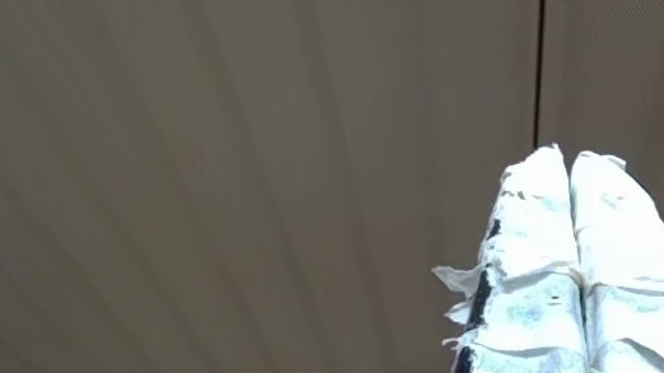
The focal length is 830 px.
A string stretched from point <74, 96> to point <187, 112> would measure 5.1 centimeters.
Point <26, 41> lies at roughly 39.1 centimeters from the camera.
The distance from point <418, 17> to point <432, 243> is 17.6 centimeters.
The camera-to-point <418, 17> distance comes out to 35.2 centimeters.
